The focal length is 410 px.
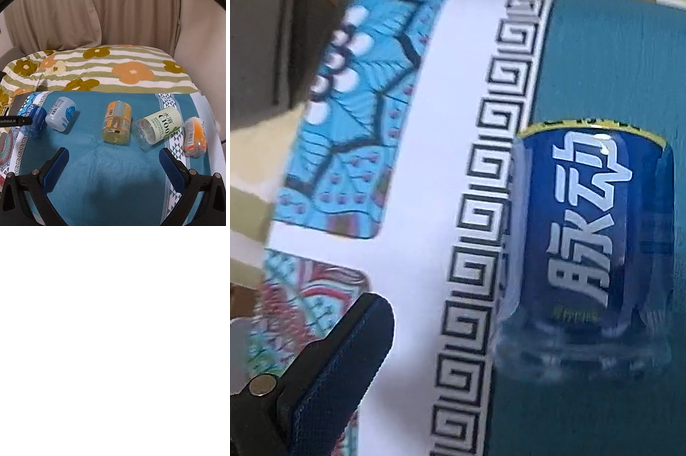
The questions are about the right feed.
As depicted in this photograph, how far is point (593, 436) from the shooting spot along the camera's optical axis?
0.530ft

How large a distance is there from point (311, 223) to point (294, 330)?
56 millimetres

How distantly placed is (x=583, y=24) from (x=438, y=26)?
82 mm

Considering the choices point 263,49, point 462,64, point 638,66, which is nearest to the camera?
point 638,66

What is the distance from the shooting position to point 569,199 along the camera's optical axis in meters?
0.122

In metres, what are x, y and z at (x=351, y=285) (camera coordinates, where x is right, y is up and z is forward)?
(-0.054, -0.029, 0.198)

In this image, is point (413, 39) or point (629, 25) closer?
point (629, 25)

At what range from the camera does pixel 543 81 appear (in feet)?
0.638

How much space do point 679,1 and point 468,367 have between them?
449mm

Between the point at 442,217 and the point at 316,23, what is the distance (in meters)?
0.459

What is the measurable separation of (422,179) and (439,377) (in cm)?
9.3

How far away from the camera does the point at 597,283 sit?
0.378ft

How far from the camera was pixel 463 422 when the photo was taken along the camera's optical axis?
176 mm

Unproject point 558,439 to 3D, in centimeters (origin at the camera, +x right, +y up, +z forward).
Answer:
(3.9, -9.7, 16.5)

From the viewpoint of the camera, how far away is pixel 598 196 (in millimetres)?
119

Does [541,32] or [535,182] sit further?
[541,32]

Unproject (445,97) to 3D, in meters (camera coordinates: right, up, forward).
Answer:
(-0.008, 0.066, 0.204)

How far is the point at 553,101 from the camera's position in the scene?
19.1 centimetres

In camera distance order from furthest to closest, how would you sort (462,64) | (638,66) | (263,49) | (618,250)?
1. (263,49)
2. (462,64)
3. (638,66)
4. (618,250)

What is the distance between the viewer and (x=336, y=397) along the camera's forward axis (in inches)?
3.50

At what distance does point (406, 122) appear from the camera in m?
0.207

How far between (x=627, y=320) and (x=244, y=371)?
18.9cm
